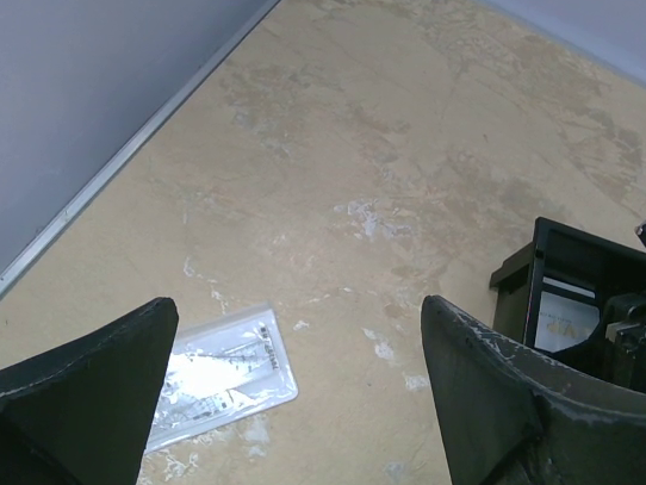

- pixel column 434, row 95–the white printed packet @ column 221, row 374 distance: 36.0 cm.
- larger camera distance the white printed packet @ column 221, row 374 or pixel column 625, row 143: Pixel column 625, row 143.
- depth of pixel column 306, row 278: 41.0 cm.
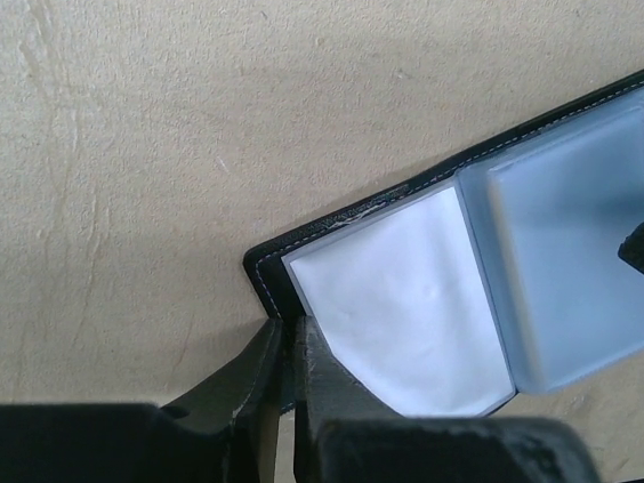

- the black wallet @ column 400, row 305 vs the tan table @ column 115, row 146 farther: The black wallet.
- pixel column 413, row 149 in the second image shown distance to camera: 14.5 cm.
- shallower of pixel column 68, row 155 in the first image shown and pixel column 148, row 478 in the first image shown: Pixel column 148, row 478 in the first image shown.
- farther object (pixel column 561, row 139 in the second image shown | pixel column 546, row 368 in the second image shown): Pixel column 546, row 368 in the second image shown.
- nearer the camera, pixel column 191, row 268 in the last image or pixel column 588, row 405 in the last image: Pixel column 191, row 268 in the last image.
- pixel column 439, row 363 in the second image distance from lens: 16.0 cm.
